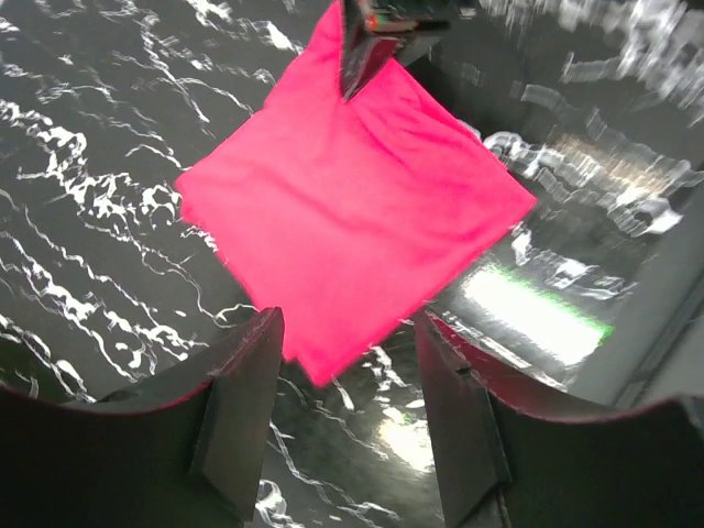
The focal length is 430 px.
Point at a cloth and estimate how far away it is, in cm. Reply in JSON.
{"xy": [343, 209], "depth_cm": 32.8}
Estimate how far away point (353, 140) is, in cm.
32.9
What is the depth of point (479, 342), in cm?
31.9
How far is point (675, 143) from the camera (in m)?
0.301
